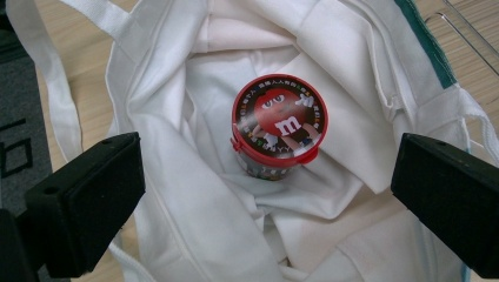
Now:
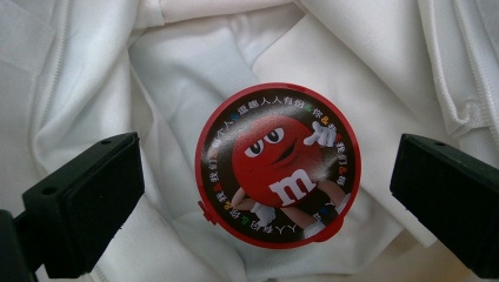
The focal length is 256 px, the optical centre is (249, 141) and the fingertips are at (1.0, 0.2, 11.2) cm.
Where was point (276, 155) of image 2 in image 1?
[279, 108]
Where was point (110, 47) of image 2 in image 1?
[178, 56]
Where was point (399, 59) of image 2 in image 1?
[357, 78]
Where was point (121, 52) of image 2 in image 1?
[183, 61]
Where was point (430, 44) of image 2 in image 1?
[373, 67]
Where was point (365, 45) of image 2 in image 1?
[337, 69]
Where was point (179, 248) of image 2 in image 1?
[213, 173]
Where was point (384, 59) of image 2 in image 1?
[348, 77]
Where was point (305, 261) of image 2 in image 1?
[295, 199]
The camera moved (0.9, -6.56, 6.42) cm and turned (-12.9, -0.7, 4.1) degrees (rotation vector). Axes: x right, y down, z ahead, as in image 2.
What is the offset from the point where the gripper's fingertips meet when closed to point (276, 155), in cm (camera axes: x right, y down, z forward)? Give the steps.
Match in image 1: (279, 108)
Lens distortion: small
With the camera's turn undone = (279, 108) rotated by (12.9, 0.7, -4.1) degrees = (279, 44)
Shift in y = 44 − 155 = -111 px
Pixels from centre = 44 − 141 = -97 px
Depth = (focal length × move down − pixels from centre × move ahead) ÷ shift = (256 × (-6.56) − (-97) × 6.42) ÷ (-111) = (-1679.36 − (-622.74)) ÷ (-111) = -1056.62 ÷ (-111) = 9.5 cm
Right of the camera = (x − centre x) × depth ÷ focal length = (276 − 249) × 9.5 ÷ 256 = 1.0 cm
Down from the camera = (y − centre y) × depth ÷ focal length = (155 − 141) × 9.5 ÷ 256 = 0.5 cm
From the fingertips = (right, down, depth) − fingertips = (1.0, 0.5, 9.5) − (1.0, 0.2, 11.2) = (0.0, 0.3, -1.7) cm
Is that point where the fingertips would close? yes
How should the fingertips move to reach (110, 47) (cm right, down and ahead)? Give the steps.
Match in image 1: (178, 56)
Lens distortion: small
With the camera's turn undone = (178, 56) rotated by (12.9, 0.7, -4.1) degrees = (165, -8)
Shift in x = 165 − 110 = 55 px
Pixels from centre = 165 − 249 = -84 px
Depth = (focal length × move right − pixels from centre × move ahead) ÷ shift = (256 × 0.9 − (-84) × 6.42) ÷ 55 = (230.4 − (-539.28)) ÷ 55 = 769.68 ÷ 55 = 14.0 cm
Right of the camera = (x − centre x) × depth ÷ focal length = (110 − 249) × 14.0 ÷ 256 = -7.6 cm
Down from the camera = (y − centre y) × depth ÷ focal length = (47 − 141) × 14.0 ÷ 256 = -5.1 cm
From the fingertips = (right, down, depth) − fingertips = (-7.6, -5.1, 14.0) − (1.0, 0.2, 11.2) = (-8.6, -5.3, 2.8) cm
Is that point where the fingertips would close? no
